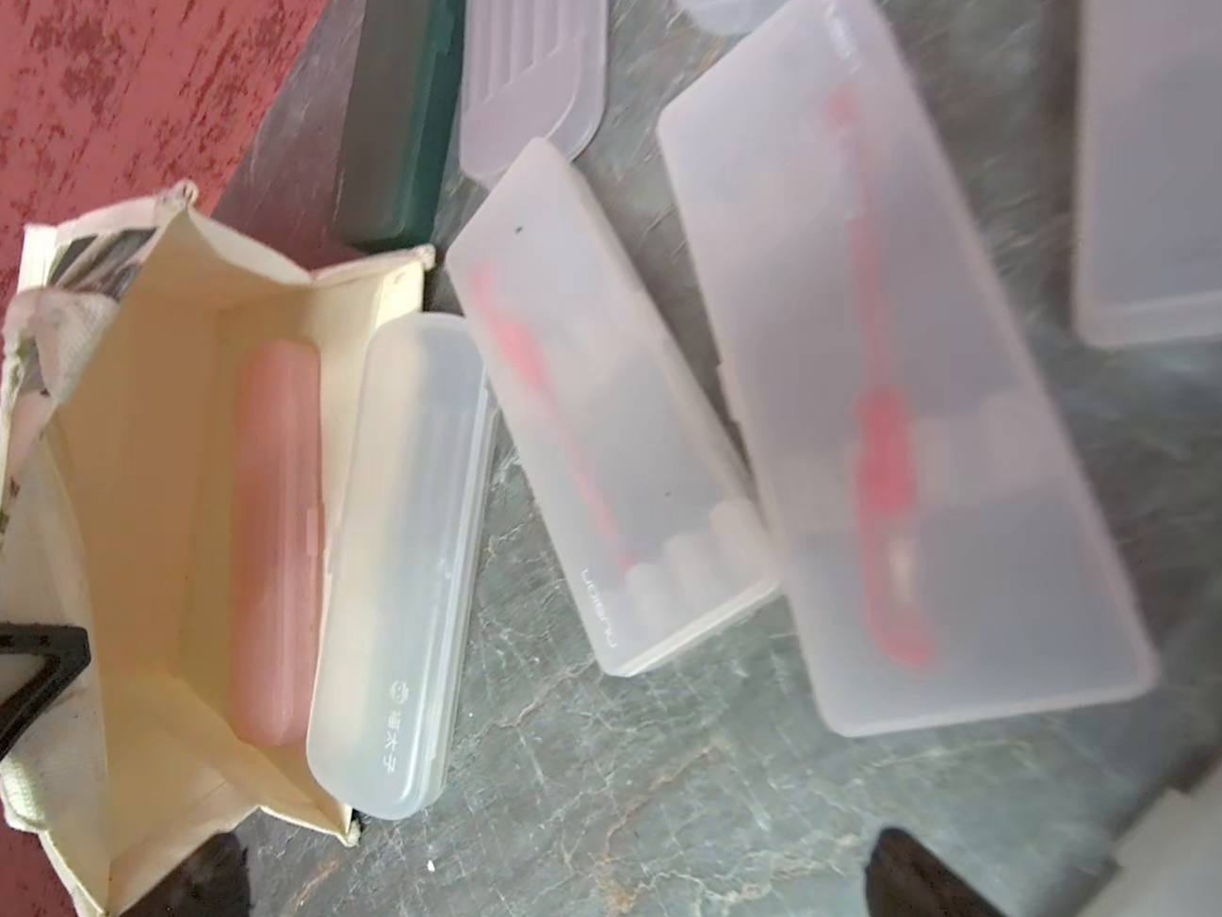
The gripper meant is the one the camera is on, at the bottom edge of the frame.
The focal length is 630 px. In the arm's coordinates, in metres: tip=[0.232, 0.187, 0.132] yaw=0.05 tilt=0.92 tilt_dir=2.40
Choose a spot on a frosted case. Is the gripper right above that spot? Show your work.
Frosted case: at (408, 567)
Going straight down, the gripper lands at: (844, 751)
Gap right in the image ≈ -0.177 m
Gap up in the image ≈ 0.057 m
Image right, in the arm's axes = (cos(yaw), sin(yaw)) = (cos(0.05), sin(0.05)) = (0.999, 0.050)
Image up, in the arm's axes = (-sin(yaw), cos(yaw)) = (-0.050, 0.999)
Move = gap right · image right + gap up · image up = -0.177 · (0.999, 0.050) + 0.057 · (-0.050, 0.999) = (-0.180, 0.048) m
Target = tip + move = (0.232, 0.187) + (-0.180, 0.048) = (0.052, 0.235) m
Distance to move = √((-0.180)² + 0.048²) = 0.186 m
Lined up (within 0.02 m)? 0.186 ≥ 0.02, so no
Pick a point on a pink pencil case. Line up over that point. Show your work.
Pink pencil case: at (276, 539)
Going straight down, the gripper lands at: (844, 751)
Gap right in the image ≈ -0.294 m
Gap up in the image ≈ 0.077 m
Image right, in the arm's axes = (cos(yaw), sin(yaw)) = (cos(0.05), sin(0.05)) = (0.999, 0.050)
Image up, in the arm's axes = (-sin(yaw), cos(yaw)) = (-0.050, 0.999)
Move = gap right · image right + gap up · image up = -0.294 · (0.999, 0.050) + 0.077 · (-0.050, 0.999) = (-0.298, 0.062) m
Target = tip + move = (0.232, 0.187) + (-0.298, 0.062) = (-0.066, 0.249) m
Distance to move = √((-0.298)² + 0.062²) = 0.304 m
Lined up before moving (within 0.02 m)? 0.304 ≥ 0.02, so no
